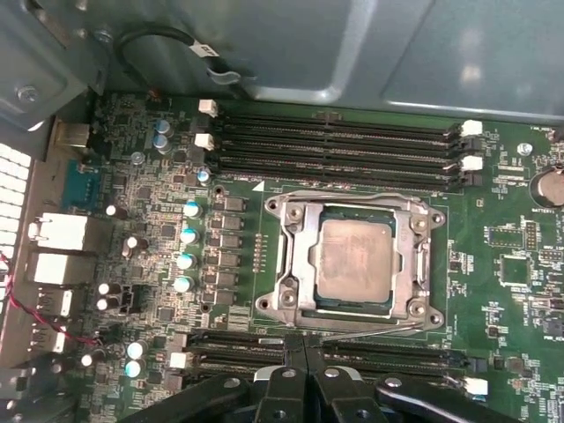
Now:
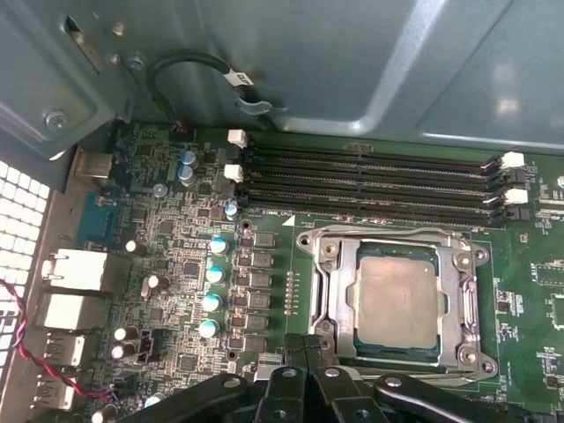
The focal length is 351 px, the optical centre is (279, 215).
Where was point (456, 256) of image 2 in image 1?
[414, 219]
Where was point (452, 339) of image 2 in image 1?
[404, 294]
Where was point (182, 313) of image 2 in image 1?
[160, 270]
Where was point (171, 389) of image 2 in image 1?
[151, 337]
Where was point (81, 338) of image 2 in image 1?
[69, 292]
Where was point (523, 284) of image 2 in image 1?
[476, 245]
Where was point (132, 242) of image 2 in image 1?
[112, 207]
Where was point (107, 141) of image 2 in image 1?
[86, 111]
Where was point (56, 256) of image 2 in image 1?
[41, 219]
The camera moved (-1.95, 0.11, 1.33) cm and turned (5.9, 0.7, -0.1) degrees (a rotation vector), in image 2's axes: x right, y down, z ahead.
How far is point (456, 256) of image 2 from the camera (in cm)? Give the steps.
In image 1: (414, 219)
Lens distortion: small
With the camera's turn undone = (414, 219) rotated by (-5.9, -0.7, 0.1) degrees = (410, 255)
Shift in x = 410 - 456 = -46 px
Pixels from centre = 410 - 279 = 131 px
Depth = (focal length * move right - pixels from centre * move ahead) / shift = (351 * (-1.95) - 131 * 1.33) / (-46) = (-684.45 - 174.23) / (-46) = -858.68 / (-46) = 18.7 cm
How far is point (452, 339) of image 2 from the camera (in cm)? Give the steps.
In image 1: (404, 294)
Lens distortion: small
With the camera's turn undone = (404, 294) rotated by (-5.9, -0.7, 0.1) degrees = (403, 333)
Shift in x = 403 - 452 = -49 px
Pixels from centre = 403 - 279 = 124 px
Depth = (focal length * move right - pixels from centre * move ahead) / shift = (351 * (-1.95) - 124 * 1.33) / (-49) = (-684.45 - 164.92) / (-49) = -849.37 / (-49) = 17.3 cm
